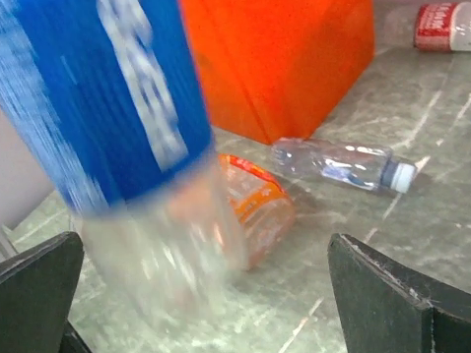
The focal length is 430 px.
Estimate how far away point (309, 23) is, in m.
0.499
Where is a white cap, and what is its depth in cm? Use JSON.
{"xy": [406, 170], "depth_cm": 46.3}
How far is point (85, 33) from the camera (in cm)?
10.5
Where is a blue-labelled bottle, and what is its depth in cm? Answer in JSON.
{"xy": [64, 21], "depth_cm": 10.2}
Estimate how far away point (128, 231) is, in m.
0.138
